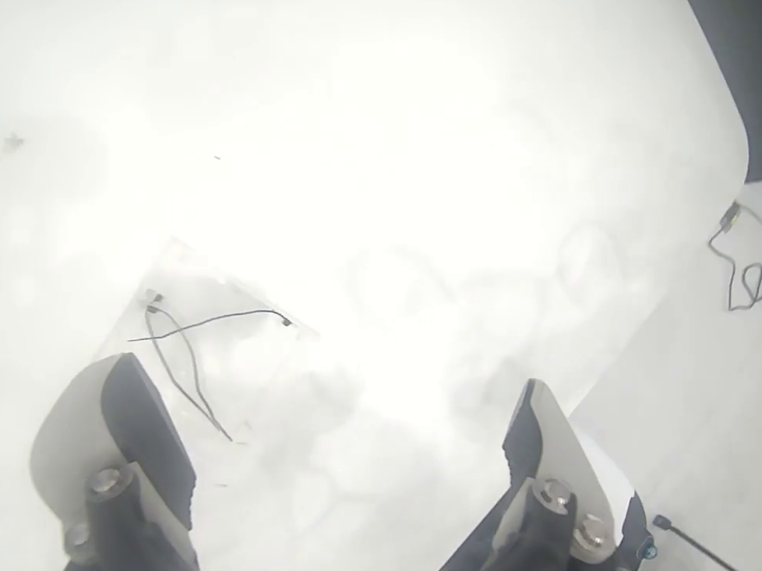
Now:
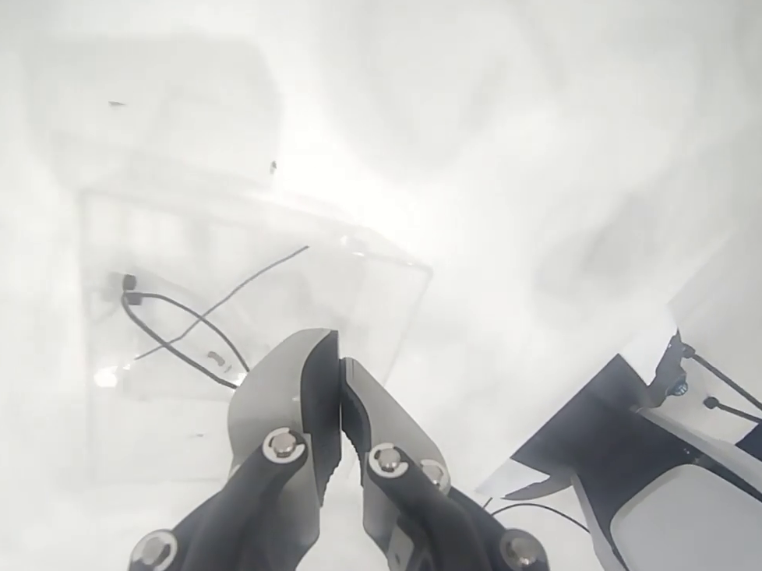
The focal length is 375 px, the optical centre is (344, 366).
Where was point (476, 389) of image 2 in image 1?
[419, 482]
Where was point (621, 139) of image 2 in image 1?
[492, 328]
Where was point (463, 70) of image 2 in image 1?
[398, 292]
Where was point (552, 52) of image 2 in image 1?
[445, 286]
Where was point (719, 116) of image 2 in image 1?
[557, 316]
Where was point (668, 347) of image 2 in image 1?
[628, 507]
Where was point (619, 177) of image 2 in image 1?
[495, 349]
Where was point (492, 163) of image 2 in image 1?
[416, 336]
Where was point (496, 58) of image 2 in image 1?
[415, 288]
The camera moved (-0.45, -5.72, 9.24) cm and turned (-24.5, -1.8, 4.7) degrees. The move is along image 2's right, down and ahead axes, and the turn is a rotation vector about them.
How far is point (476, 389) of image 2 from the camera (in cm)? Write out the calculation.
Same point in image 1: (419, 482)
Lens distortion: small
Corrected for the turn = (419, 482) rotated by (24.5, 1.8, -4.7) degrees = (431, 311)
Shift in y = 311 - 389 = -78 px
Pixels from centre = 311 - 366 = -55 px
Depth = (focal length * move down - pixels from centre * move ahead) / shift = (375 * (-5.72) - (-55) * 9.24) / (-78) = (-2145 - (-508.2)) / (-78) = -1636.8 / (-78) = 21.0 cm
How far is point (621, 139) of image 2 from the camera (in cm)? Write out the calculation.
Same point in image 1: (492, 328)
Lens distortion: too large to triangulate
Estimated depth ≈ 15.6 cm
